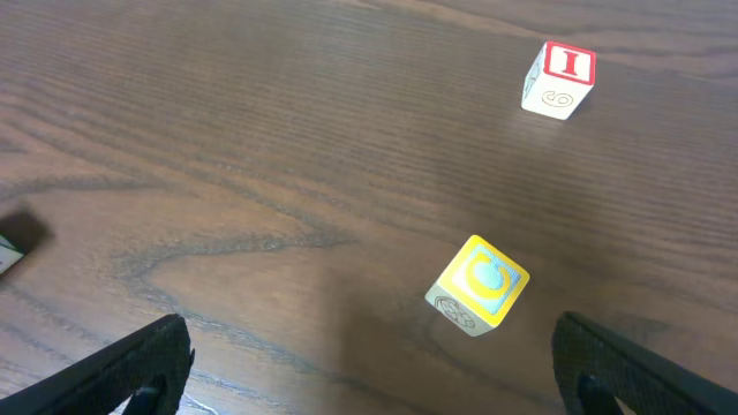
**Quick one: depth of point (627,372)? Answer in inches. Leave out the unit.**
3

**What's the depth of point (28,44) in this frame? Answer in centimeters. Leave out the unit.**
24

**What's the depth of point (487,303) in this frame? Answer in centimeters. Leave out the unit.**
15

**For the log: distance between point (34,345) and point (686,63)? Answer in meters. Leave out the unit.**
0.42

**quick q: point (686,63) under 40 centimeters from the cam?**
yes

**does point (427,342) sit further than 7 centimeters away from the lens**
yes

